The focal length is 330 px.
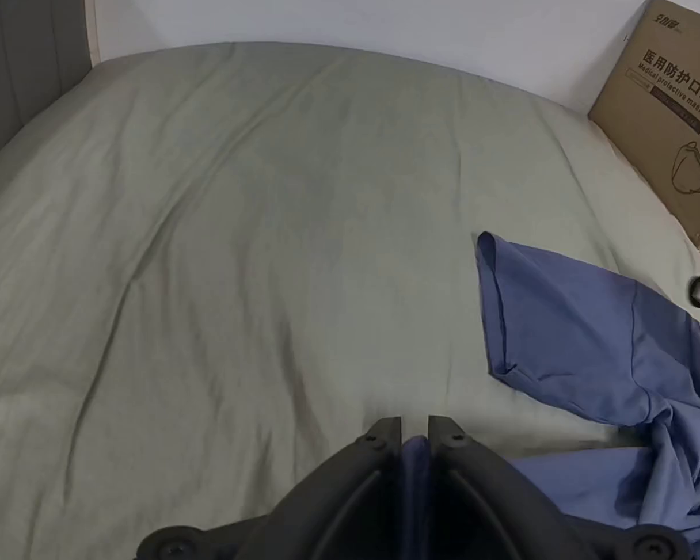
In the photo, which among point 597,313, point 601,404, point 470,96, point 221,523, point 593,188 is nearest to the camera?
point 221,523

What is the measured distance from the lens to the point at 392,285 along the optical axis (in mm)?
263

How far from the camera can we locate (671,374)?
212 millimetres

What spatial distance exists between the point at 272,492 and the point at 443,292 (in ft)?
0.646

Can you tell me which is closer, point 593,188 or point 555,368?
point 555,368

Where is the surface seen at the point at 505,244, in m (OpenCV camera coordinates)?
(0.149, -0.035, 0.290)

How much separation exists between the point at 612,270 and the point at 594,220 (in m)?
0.099

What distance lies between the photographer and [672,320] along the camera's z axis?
0.251 meters

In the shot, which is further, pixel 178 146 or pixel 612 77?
pixel 612 77

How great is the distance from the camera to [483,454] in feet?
0.250

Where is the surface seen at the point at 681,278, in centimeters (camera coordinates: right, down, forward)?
(52.2, -0.6, 33.4)

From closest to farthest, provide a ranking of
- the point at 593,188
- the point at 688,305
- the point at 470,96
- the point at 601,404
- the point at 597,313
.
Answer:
the point at 601,404 → the point at 597,313 → the point at 688,305 → the point at 593,188 → the point at 470,96

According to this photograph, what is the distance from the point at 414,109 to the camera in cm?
48.3

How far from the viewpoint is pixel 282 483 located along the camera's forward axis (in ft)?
0.554

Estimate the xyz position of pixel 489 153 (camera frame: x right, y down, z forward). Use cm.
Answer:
(19.7, -18.8, 42.7)

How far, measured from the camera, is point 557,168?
44.8 centimetres

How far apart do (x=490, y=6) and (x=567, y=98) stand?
39.1 centimetres

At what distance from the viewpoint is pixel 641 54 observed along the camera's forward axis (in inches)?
20.15

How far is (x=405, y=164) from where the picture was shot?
37.2 cm

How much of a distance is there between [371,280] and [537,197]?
277 millimetres

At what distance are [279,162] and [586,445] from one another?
15.76 inches

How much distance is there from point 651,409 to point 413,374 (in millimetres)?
218

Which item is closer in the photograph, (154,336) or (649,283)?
(154,336)
